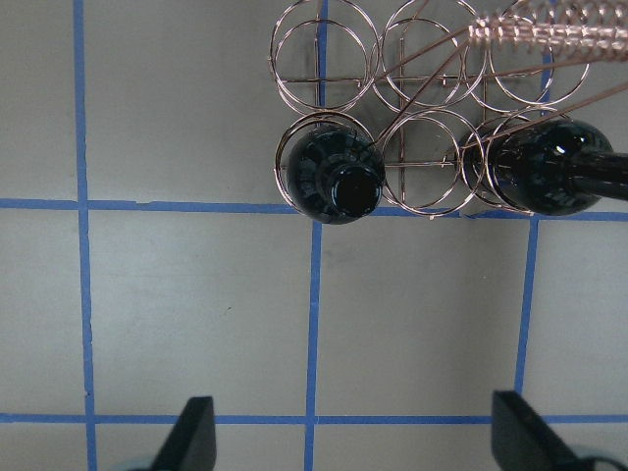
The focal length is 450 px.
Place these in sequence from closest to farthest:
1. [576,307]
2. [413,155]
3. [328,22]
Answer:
[328,22] < [413,155] < [576,307]

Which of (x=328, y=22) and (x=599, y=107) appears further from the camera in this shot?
(x=599, y=107)

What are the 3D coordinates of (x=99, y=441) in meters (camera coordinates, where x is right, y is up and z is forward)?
(-0.246, -0.233, 0.504)

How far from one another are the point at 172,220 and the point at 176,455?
391 mm

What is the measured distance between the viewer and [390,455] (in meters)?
0.522

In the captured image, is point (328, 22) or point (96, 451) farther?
point (96, 451)

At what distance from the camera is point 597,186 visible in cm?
27.8

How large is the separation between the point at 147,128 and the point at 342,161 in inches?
10.41

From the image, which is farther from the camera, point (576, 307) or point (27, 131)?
point (576, 307)

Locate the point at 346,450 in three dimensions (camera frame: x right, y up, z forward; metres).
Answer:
(0.031, -0.250, 0.519)

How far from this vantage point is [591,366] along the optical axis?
51.9 centimetres

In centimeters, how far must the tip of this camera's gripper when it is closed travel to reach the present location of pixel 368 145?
19.9

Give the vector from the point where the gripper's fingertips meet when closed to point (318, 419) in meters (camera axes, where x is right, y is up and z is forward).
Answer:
(-0.012, -0.151, 0.353)

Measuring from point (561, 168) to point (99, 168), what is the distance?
422mm

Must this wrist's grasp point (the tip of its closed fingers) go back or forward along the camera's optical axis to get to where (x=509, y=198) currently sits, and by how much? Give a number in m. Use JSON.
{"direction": "forward", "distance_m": 0.205}

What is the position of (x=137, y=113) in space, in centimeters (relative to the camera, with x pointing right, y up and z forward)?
(-18.5, 12.1, 46.0)

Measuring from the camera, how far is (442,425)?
1.706 feet

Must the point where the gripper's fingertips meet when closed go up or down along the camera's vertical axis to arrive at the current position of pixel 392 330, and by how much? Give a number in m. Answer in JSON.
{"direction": "down", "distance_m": 0.048}

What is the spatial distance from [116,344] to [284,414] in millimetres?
199

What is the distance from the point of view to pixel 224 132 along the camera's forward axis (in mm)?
467

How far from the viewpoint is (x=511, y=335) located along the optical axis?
51.0cm

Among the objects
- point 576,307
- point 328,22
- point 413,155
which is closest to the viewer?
point 328,22

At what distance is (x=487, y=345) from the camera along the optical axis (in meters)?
0.510

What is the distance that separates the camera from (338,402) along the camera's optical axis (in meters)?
0.511

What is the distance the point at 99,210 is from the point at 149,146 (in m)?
0.085

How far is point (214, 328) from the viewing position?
0.493m

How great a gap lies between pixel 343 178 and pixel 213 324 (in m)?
0.322
